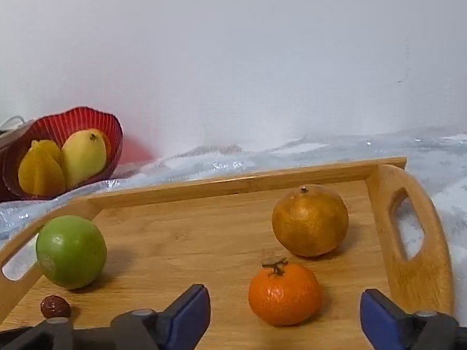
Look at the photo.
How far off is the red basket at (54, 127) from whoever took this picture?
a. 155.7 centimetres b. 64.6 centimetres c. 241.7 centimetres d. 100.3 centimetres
b. 64.6 centimetres
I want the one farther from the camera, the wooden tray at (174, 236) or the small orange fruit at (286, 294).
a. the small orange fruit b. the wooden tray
b. the wooden tray
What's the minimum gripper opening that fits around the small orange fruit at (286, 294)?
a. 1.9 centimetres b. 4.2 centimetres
b. 4.2 centimetres
